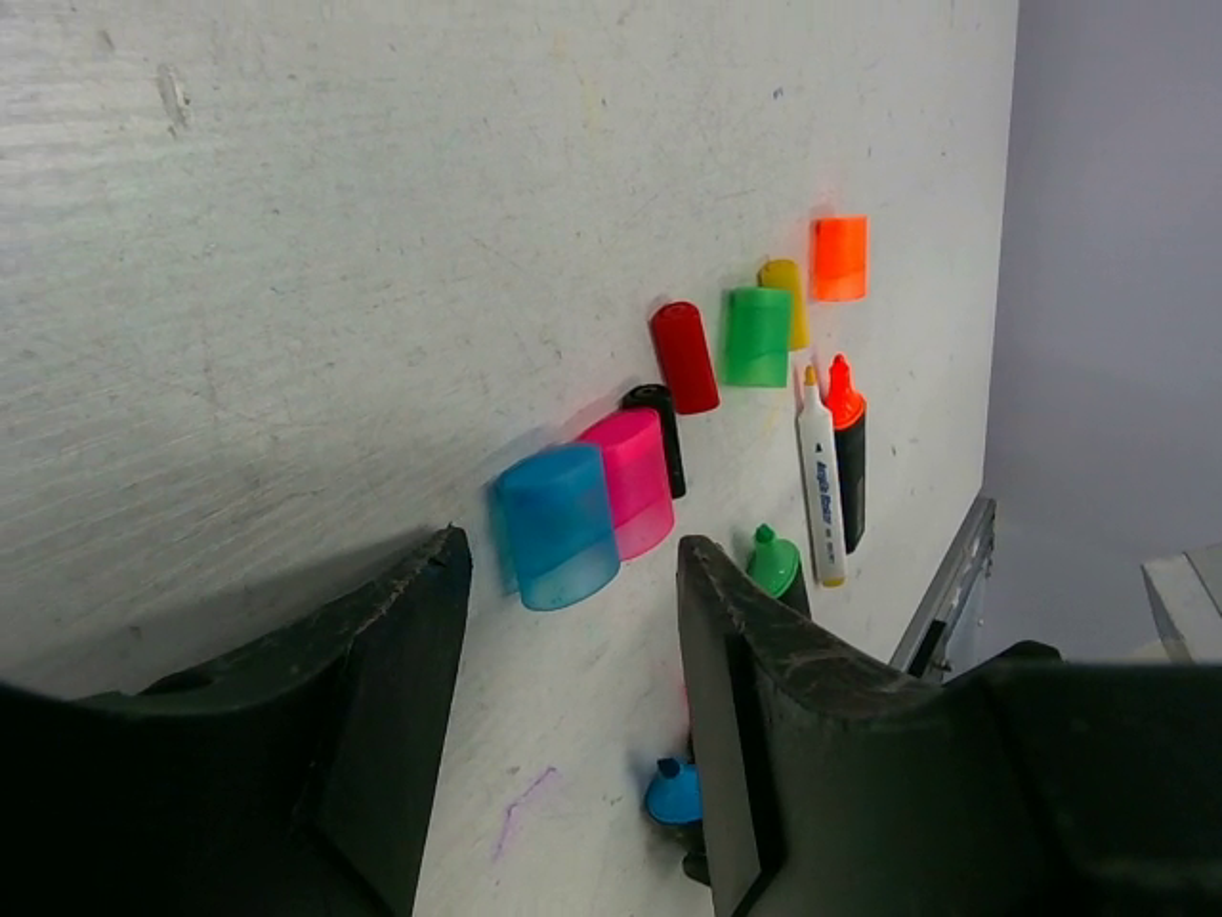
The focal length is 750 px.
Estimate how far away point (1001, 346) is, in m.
0.649
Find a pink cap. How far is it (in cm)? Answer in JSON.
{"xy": [631, 434], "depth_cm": 17.8}
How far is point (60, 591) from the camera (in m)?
0.097
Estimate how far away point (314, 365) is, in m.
0.122
